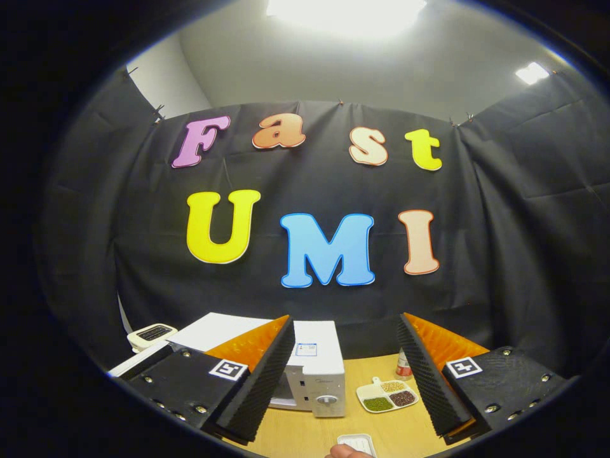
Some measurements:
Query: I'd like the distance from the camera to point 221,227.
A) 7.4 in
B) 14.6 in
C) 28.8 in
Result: C)
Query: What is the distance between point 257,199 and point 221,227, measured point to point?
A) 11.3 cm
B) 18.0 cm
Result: B)
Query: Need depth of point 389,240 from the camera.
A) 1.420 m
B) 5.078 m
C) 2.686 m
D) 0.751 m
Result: D)
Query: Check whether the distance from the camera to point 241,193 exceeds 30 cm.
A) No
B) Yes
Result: B)
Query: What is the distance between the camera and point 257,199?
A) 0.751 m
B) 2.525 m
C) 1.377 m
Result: A)
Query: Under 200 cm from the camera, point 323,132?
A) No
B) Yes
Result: B)
